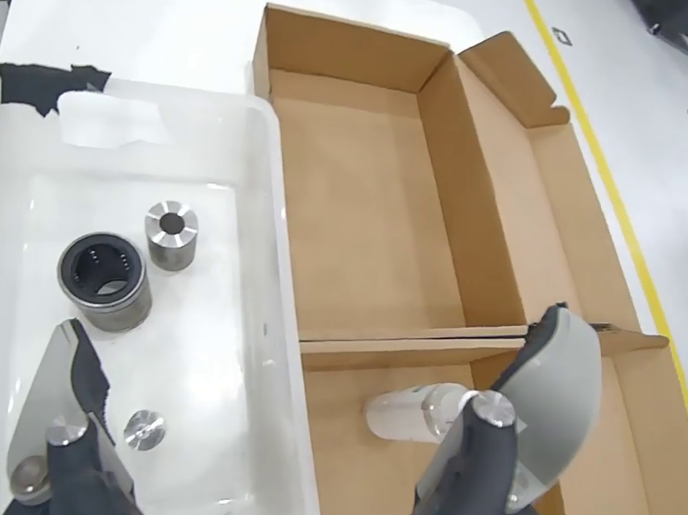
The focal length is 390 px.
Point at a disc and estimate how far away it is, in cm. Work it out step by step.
Pixel: (142, 427)
Edges: (144, 409), (144, 451)
Apparent size = 451 - 409 = 42 px
Real size ≈ 2.5 cm
Distance from the camera = focal length · real size / apparent size = 390 · 2.5 / 42 = 23.2 cm
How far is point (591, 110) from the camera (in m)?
1.691
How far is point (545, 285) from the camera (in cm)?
37.0
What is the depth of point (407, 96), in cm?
45.4
